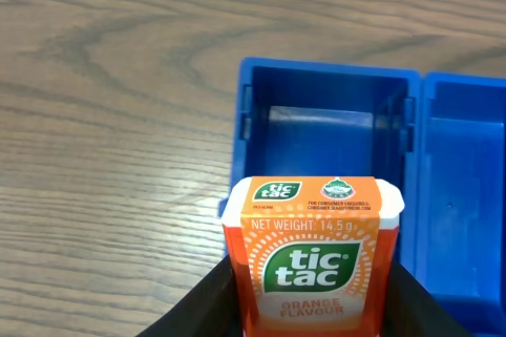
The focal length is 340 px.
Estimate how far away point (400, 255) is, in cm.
17.5
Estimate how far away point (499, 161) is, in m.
0.260
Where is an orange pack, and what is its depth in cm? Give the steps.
Location: (310, 226)
Edges: (231, 256), (391, 256)
Size in pixels = 391 - 231 = 160 px
Actual size: about 3.4 cm
Depth = focal length * actual size / size in pixels = 340 * 3.4 / 160 = 7.2 cm
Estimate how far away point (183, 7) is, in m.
0.275
